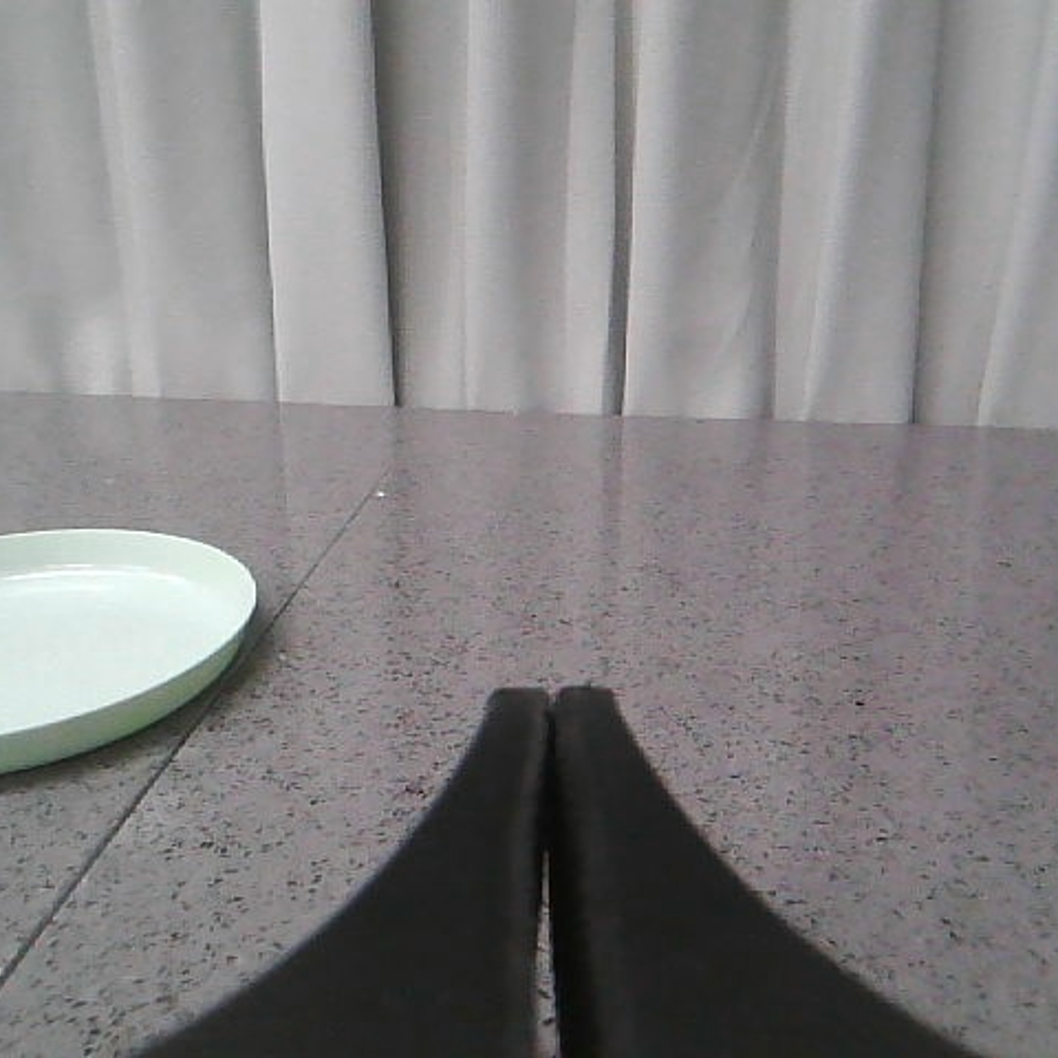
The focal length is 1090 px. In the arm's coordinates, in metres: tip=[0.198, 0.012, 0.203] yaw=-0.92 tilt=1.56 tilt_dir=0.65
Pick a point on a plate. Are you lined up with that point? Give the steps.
Plate: pixel (29, 644)
Going straight down, the gripper lands: below the picture
Gap right in the picture ≈ -0.201 m
Gap up in the picture ≈ 0.285 m
Picture right, in the arm's axes = (cos(yaw), sin(yaw)) = (cos(-0.92), sin(-0.92)) = (0.606, -0.796)
Picture up, in the arm's axes = (-sin(yaw), cos(yaw)) = (0.796, 0.606)
Move = gap right × picture right + gap up × picture up = -0.201 × (0.606, -0.796) + 0.285 × (0.796, 0.606) = (0.105, 0.333) m
Target = tip + move = (0.198, 0.012) + (0.105, 0.333) = (0.303, 0.345) m
Distance to move = √(0.105² + 0.333²) = 0.349 m
Lined up (within 0.02 m)? 0.349 ≥ 0.02, so no
